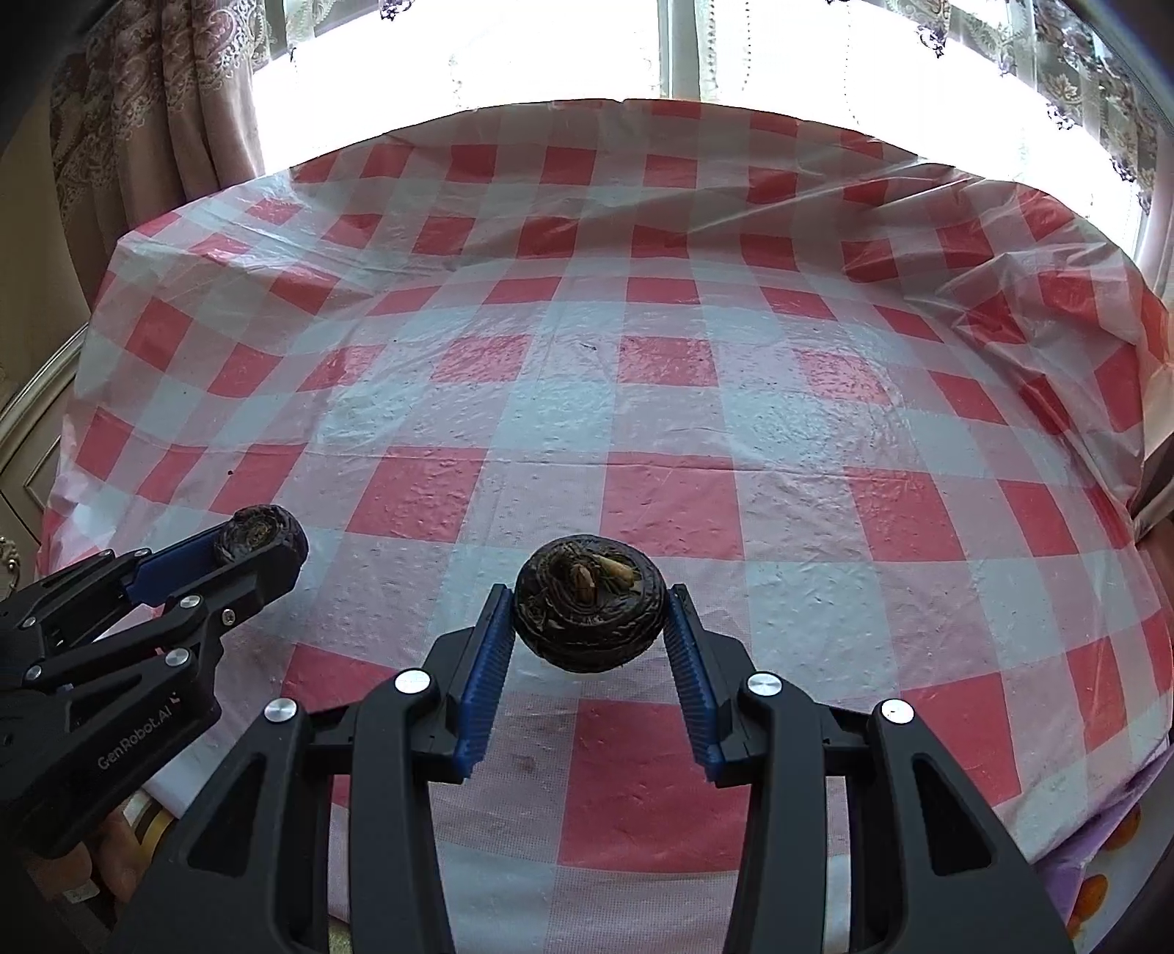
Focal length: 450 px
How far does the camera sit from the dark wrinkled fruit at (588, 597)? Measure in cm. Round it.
It's 11 centimeters away.
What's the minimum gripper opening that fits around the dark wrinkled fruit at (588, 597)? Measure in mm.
Roughly 38 millimeters.
